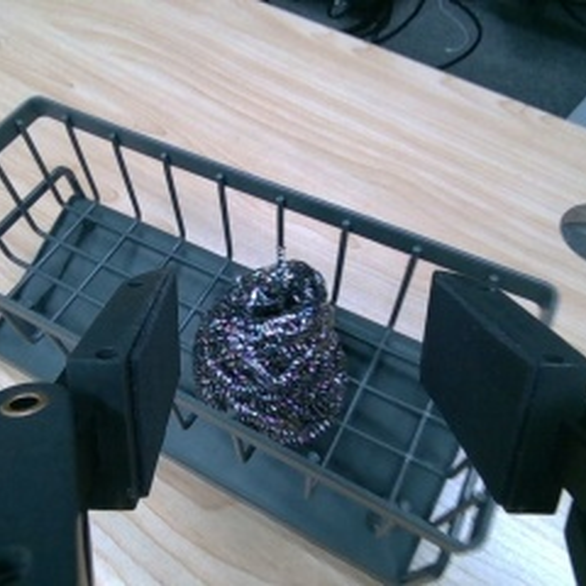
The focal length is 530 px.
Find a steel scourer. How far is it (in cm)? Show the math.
Pixel: (269, 350)
Endpoints: (211, 309), (344, 381)
Apparent size = sqrt((344 - 211)**2 + (381 - 309)**2) = 151 px
True size ~ 5.3 cm
Depth = focal length * true size / apparent size = 530 * 5.3 / 151 = 18.6 cm
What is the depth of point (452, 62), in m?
1.452
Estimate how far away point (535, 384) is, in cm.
7.2
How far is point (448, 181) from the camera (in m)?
0.338
